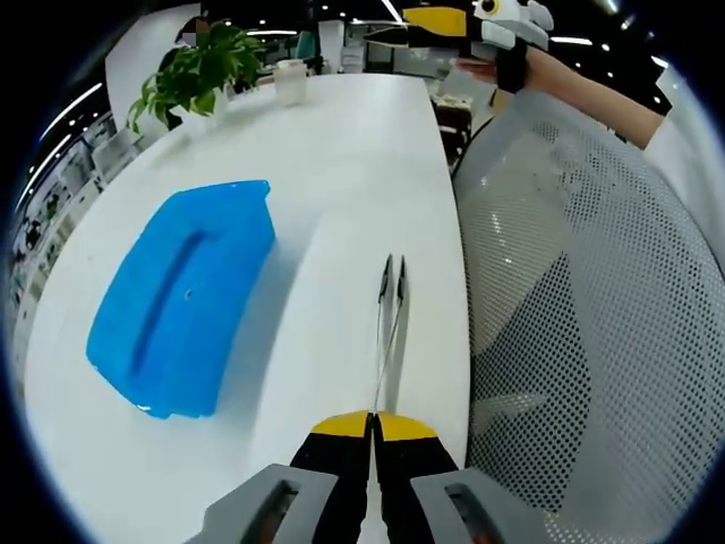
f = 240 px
**If I'm looking through this camera, how far away is the surface at (313, 394) (centimetres)?**
12.7 cm

**what is distance of the surface at (259, 367) to the camera
Give it in centimetres.**
13.3 cm

**Estimate the camera's range to the surface at (404, 308). Give it in centimetres.**
16.0 cm

